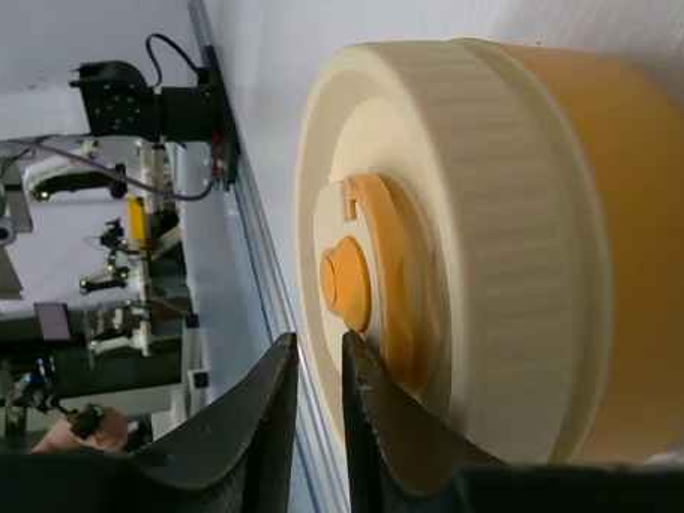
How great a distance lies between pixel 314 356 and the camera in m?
0.194

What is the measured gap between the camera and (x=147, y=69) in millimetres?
952

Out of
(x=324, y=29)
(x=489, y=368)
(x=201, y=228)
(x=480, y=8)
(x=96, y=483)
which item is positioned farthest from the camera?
(x=201, y=228)

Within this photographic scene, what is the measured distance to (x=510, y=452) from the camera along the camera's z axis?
103mm

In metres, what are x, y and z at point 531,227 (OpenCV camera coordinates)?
(0.032, -0.005, 0.098)

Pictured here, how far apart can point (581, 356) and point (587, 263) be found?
16 mm

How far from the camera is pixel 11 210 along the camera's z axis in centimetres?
109.9

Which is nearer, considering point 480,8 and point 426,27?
point 480,8

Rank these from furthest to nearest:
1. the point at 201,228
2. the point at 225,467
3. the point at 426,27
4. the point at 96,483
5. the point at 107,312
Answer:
the point at 107,312 > the point at 201,228 > the point at 426,27 > the point at 225,467 > the point at 96,483

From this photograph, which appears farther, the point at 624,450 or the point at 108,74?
the point at 108,74

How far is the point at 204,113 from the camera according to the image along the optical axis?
0.662m

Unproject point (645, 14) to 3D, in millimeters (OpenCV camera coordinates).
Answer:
(71, -57, 139)

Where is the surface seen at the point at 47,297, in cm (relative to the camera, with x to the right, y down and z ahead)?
(-214.4, 30.0, 421.1)

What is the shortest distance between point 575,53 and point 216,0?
62.2cm

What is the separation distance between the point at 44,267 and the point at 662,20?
15.069 ft

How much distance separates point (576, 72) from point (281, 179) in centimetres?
35.5

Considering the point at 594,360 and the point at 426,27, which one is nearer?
the point at 594,360

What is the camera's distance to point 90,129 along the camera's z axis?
0.623 m

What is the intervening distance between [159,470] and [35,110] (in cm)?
63.0

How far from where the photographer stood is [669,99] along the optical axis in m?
0.130

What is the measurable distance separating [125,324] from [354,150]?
12.386 ft

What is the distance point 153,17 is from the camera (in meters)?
0.894

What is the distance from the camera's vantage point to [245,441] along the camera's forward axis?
0.083 m
